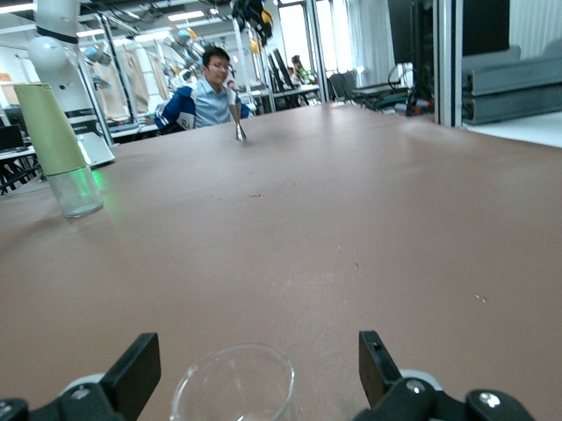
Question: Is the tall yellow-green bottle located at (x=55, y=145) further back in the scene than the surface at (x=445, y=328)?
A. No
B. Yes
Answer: B.

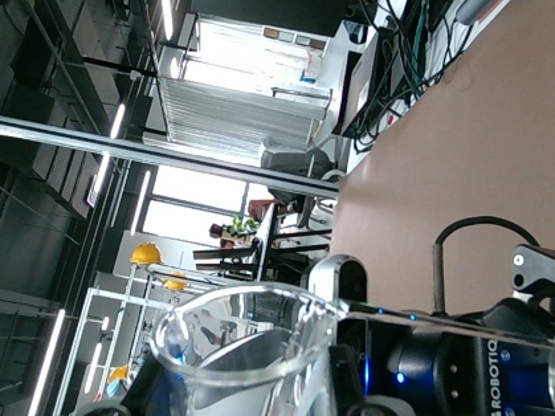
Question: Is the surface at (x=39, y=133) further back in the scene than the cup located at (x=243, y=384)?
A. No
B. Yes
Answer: B.

